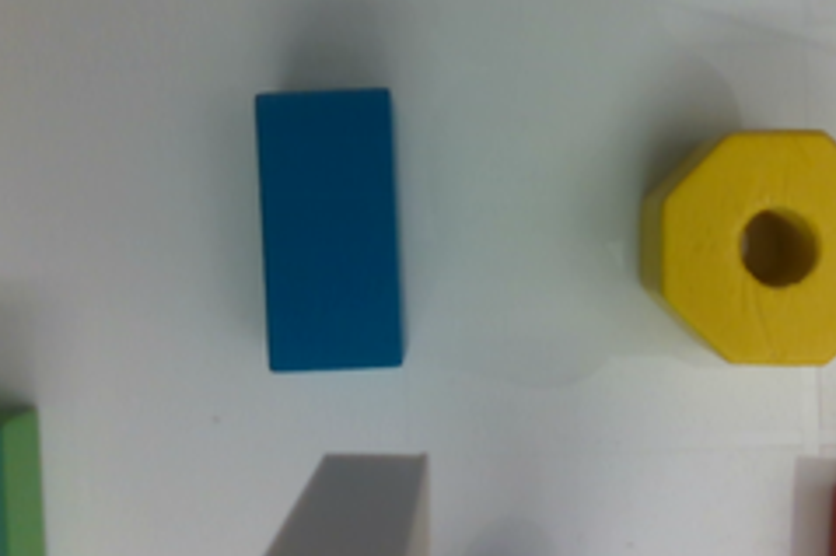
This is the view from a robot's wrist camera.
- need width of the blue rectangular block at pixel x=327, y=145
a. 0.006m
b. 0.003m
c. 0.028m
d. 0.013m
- c
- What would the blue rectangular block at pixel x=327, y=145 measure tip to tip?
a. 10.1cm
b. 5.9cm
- b
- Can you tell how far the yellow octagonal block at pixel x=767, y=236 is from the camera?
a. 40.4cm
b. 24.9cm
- b
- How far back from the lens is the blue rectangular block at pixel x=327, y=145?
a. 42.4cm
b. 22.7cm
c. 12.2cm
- b
